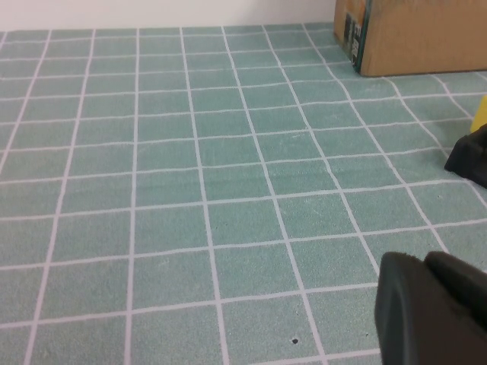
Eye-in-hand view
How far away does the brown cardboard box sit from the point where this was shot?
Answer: 17.4 in
